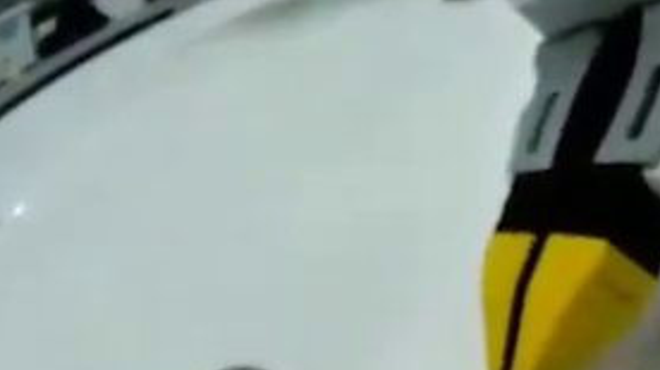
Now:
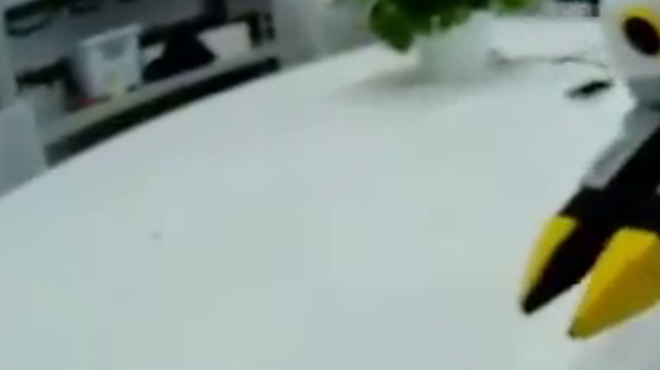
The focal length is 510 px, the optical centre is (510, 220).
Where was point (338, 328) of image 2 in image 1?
[129, 307]
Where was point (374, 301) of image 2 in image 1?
[171, 267]
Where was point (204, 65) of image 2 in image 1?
[99, 30]
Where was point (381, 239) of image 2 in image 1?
[198, 186]
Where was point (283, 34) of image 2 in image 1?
out of view
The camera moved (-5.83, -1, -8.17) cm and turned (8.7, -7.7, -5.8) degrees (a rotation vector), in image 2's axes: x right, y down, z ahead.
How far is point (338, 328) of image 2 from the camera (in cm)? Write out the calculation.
Same point in image 1: (129, 307)
Lens distortion: too large to triangulate
Depth ≈ 29.3 cm
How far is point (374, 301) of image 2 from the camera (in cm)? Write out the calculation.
Same point in image 1: (171, 267)
Lens distortion: too large to triangulate
Depth ≈ 31.7 cm
